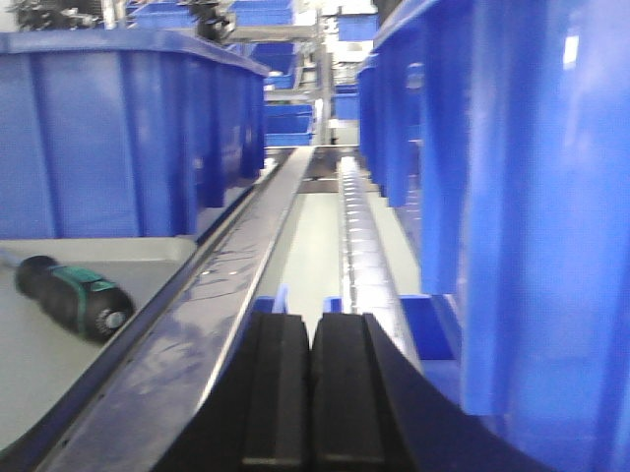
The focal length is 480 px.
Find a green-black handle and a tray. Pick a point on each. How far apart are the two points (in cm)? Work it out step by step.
Green-black handle: pixel (72, 296), depth ≈ 23.3 cm
Tray: pixel (59, 374), depth ≈ 21.2 cm
Difference in the image plane ≈ 3.1 cm
Depth difference = 23.3 − 21.2 = 2.1 cm
Total distance = √(difference in the image plane² + depth difference²) = √(3.1² + 2.1²) = 3.7 cm
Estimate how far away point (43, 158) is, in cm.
36.0
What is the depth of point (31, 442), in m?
0.181
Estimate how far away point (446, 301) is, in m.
0.262
